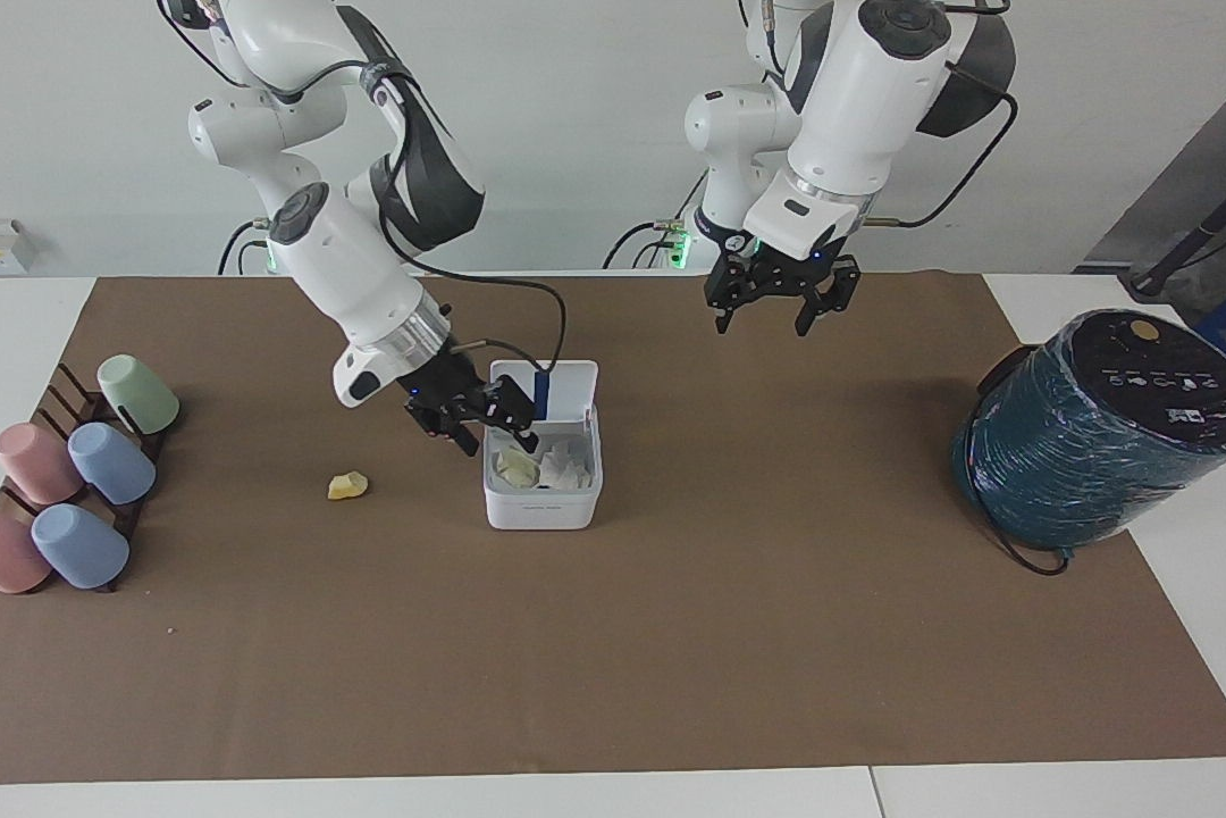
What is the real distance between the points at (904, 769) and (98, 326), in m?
1.315
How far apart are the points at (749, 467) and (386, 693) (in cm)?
58.8
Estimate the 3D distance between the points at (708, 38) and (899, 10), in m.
1.164
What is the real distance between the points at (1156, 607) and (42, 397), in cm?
160.1
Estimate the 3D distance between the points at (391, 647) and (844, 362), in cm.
82.8
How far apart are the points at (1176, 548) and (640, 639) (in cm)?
77.1
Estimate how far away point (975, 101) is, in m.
0.591
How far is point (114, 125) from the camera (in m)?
1.654
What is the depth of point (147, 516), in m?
0.953
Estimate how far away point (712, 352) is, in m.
1.148
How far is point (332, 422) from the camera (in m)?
1.054
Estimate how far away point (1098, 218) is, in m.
2.027
